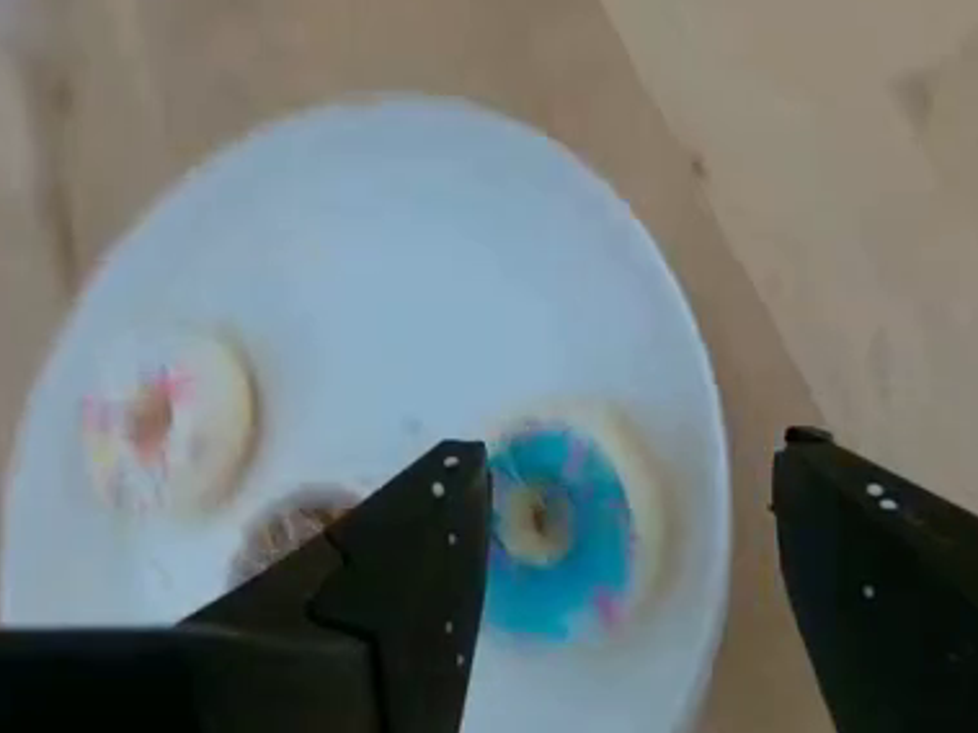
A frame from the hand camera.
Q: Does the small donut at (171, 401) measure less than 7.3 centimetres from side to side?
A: Yes.
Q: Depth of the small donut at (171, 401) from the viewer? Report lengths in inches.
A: 9.2 inches.
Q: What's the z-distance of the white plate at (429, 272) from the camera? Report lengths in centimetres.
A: 21.2 centimetres.
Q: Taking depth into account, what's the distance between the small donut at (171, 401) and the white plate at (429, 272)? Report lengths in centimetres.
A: 8.6 centimetres.
